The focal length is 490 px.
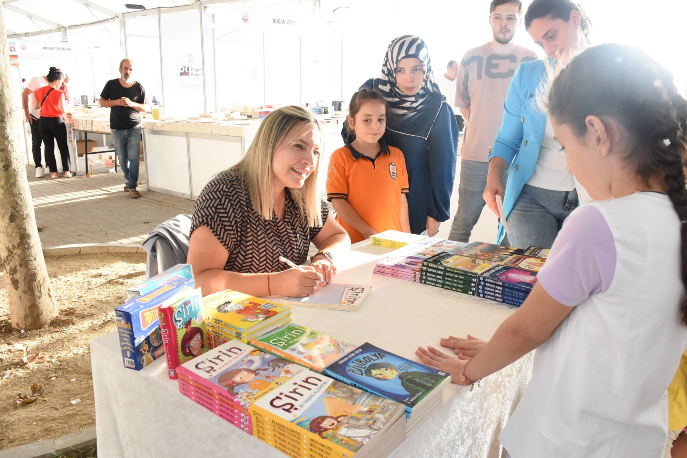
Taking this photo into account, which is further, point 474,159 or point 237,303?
point 474,159

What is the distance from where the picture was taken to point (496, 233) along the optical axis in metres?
4.29

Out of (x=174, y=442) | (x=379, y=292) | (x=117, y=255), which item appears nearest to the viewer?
(x=174, y=442)

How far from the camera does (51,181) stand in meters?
8.24

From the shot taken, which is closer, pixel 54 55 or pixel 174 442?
pixel 174 442

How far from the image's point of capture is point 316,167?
6.30 ft

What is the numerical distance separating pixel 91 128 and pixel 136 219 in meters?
3.33

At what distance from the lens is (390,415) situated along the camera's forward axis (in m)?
0.84

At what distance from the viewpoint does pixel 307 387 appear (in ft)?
3.00

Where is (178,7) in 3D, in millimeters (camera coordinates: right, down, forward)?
(-2516, -3373, 7523)

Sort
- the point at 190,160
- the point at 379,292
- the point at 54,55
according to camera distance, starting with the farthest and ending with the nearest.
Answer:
the point at 54,55 → the point at 190,160 → the point at 379,292

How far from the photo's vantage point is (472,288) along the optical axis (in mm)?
1547

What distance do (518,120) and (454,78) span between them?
4.61m

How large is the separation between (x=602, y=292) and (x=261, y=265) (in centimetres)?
120

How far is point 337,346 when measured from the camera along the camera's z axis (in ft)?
3.58

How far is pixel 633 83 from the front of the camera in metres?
0.81

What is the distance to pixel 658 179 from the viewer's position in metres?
0.83

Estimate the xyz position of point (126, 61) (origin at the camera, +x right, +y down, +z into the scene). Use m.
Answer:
(-2.86, -2.21, 6.51)

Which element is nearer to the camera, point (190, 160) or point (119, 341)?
point (119, 341)

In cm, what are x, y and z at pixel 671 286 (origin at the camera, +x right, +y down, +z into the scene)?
(54, 9, 81)

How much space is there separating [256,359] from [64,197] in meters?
7.07

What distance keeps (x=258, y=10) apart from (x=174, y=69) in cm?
165

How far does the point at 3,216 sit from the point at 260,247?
1.90m
